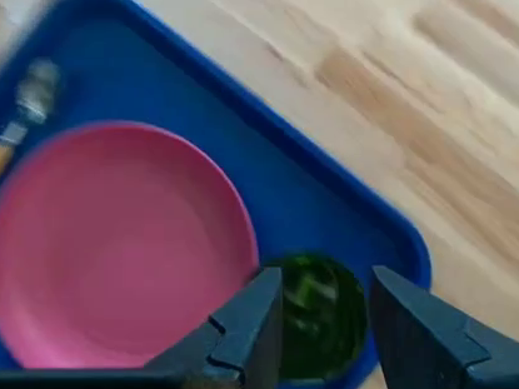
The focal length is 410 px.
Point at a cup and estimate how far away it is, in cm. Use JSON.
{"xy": [314, 319], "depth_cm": 33.5}
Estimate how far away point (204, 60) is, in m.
0.377
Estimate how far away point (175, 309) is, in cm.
38.5
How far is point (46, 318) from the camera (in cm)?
38.5
